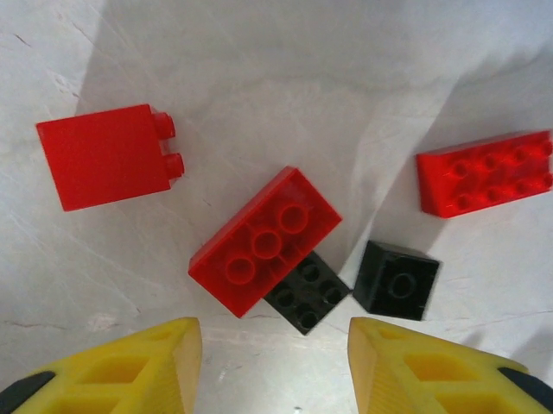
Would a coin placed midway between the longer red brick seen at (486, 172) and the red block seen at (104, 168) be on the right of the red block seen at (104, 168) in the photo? Yes
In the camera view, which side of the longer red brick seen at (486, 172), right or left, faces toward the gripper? Left
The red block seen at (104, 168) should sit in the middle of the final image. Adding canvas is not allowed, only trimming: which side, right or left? Right
